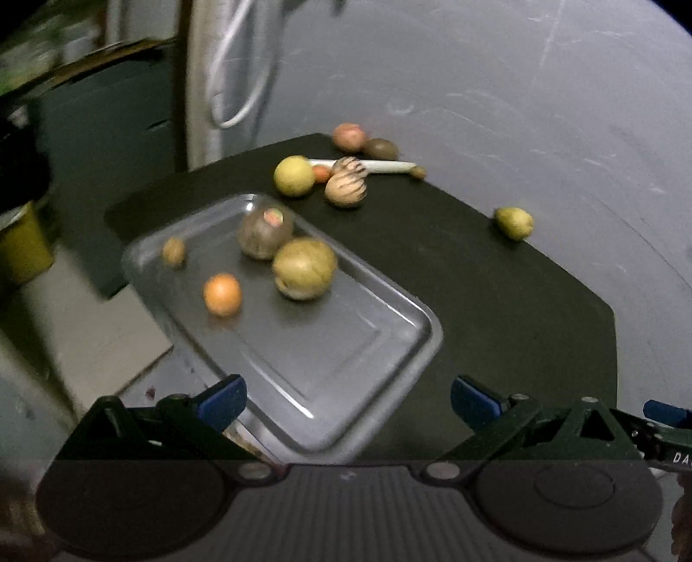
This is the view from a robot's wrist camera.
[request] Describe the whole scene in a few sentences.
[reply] A dark tabletop stands against a grey wall, with a grey tray holding a few rounded objects in yellow-green, orange and brown. More fruit-like items lie on the table behind the tray, including striped ones, along with a long pale object. The open fingers of a black gripper are visible at the bottom, and a blurry room is off to the left.
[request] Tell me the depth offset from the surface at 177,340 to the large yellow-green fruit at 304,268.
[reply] 1.7 inches
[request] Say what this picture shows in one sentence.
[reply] A gripper with blue-padded fingers is facing a dark table with a grey metal tray and several fruit-like and rounded objects on it.
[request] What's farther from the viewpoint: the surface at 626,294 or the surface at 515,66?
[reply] the surface at 626,294
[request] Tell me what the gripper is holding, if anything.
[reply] The gripper isn't holding anything.
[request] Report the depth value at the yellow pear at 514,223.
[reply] 18.7 inches
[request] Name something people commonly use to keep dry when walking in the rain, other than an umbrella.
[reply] People often wear a waterproof raincoat.
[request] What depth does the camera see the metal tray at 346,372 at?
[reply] 10.8 inches
